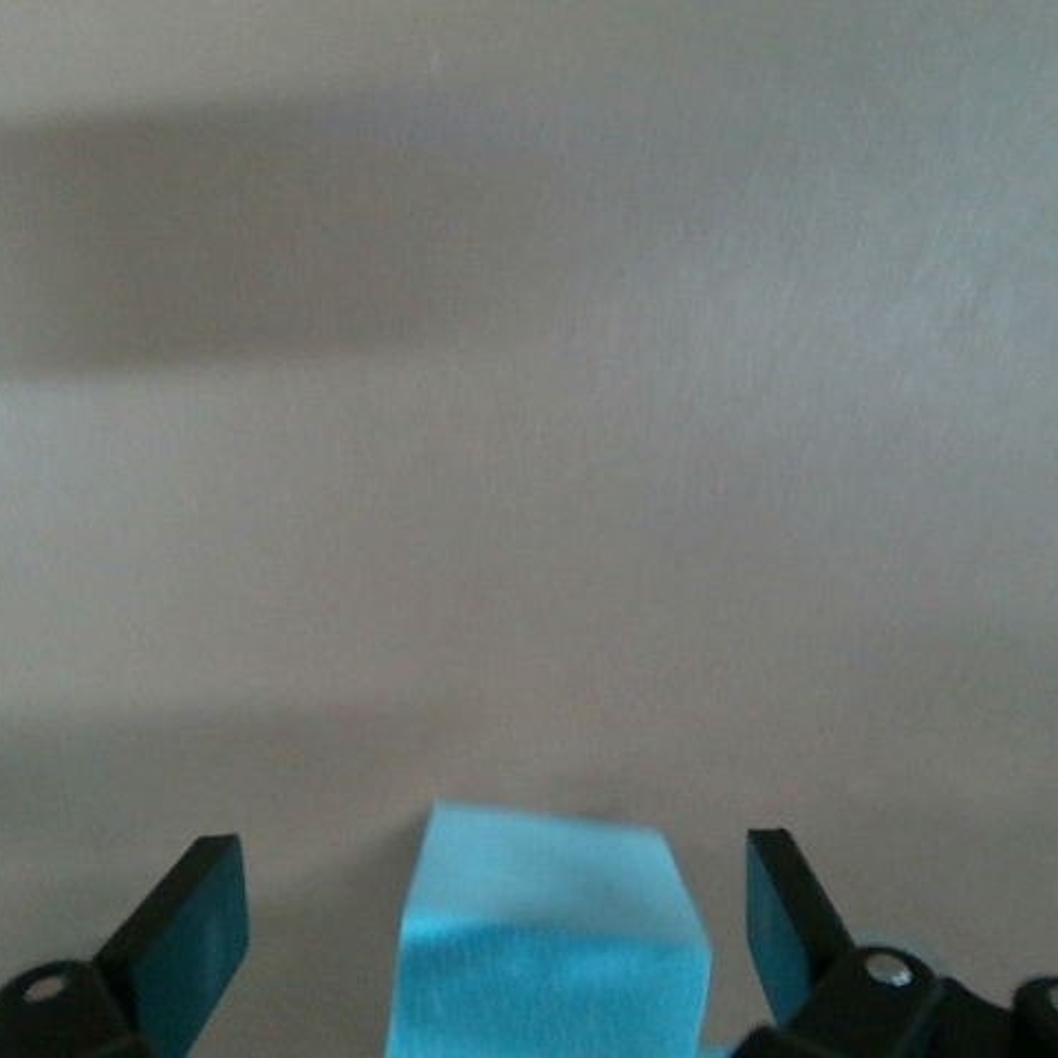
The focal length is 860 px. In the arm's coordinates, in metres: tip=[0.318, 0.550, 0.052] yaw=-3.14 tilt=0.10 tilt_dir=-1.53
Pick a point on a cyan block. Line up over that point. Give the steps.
Cyan block: at (552, 937)
Where the gripper would land: (513, 761)
Offset right in the image: about 0.010 m
Offset up in the image: about -0.015 m
Image right, in the arm's axes = (cos(yaw), sin(yaw)) = (cos(-3.14), sin(-3.14)) = (-1.000, -0.002)
Image up, in the arm's axes = (-sin(yaw), cos(yaw)) = (0.002, -1.000)
Move = offset right * image right + offset up * image up = 0.010 * (-1.000, -0.002) + (-0.015) * (0.002, -1.000) = (-0.010, 0.015) m
Target = tip + move = (0.318, 0.550) + (-0.010, 0.015) = (0.308, 0.565) m
Length of the move = sqrt((-0.010)^2 + 0.015^2) = 0.018 m
Already lined up (within 0.02 m)? 0.018 < 0.02, so yes
